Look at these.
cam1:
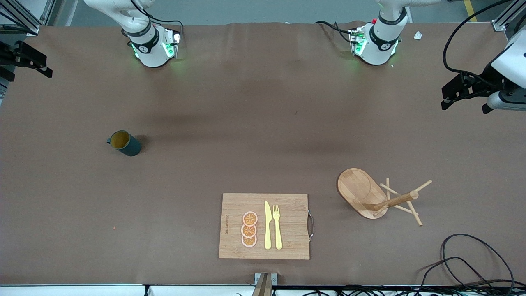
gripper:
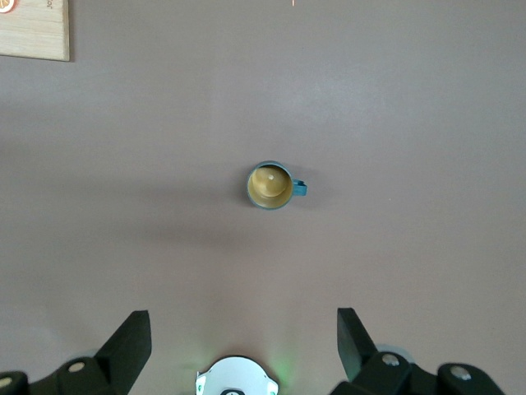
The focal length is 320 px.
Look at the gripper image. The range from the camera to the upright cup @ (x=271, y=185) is 25 inches.
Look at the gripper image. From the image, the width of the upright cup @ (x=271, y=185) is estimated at 4 inches.
